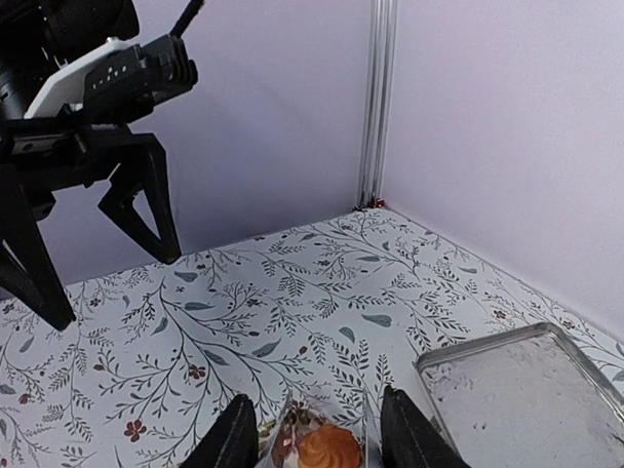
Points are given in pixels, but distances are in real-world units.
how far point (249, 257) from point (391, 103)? approximately 36.0 centimeters
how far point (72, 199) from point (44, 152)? approximately 29.3 centimeters
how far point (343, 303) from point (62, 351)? approximately 29.6 centimeters
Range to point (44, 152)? approximately 15.0 centimeters
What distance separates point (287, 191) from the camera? approximately 56.9 centimeters
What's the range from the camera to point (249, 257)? approximately 44.3 centimeters
